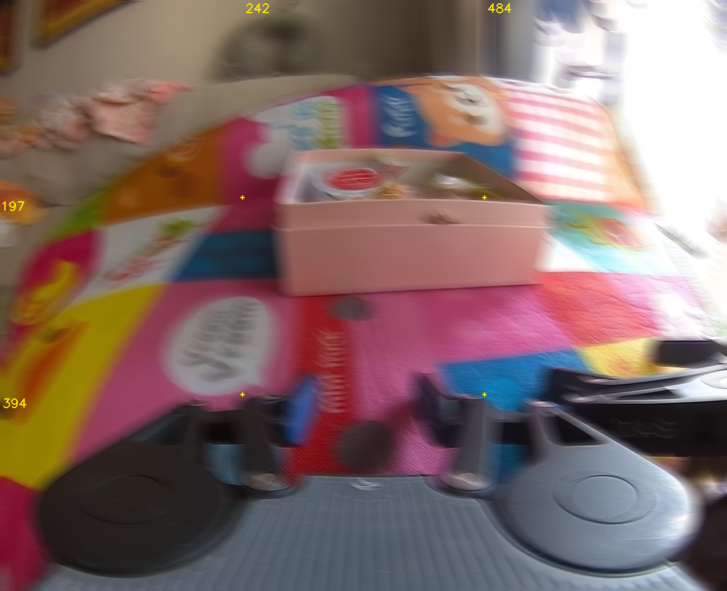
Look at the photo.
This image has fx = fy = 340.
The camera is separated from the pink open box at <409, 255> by 229 mm.
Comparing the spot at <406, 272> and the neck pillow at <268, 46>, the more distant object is the neck pillow at <268, 46>.
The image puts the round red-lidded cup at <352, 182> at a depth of 301 mm.
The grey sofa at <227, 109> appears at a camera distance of 862 mm.
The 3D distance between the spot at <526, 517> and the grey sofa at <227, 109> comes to 1113 mm.
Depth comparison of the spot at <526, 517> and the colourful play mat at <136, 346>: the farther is the colourful play mat at <136, 346>.
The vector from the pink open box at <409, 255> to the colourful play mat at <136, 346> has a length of 191 mm.
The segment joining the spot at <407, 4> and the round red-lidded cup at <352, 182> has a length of 1157 mm.
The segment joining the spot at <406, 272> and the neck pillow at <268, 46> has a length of 1136 mm.
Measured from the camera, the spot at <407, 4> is 906 mm away.
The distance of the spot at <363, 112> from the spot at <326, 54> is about 864 mm.
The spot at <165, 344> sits 185 mm from the camera.
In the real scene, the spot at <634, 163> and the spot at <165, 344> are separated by 726 mm, point to point.
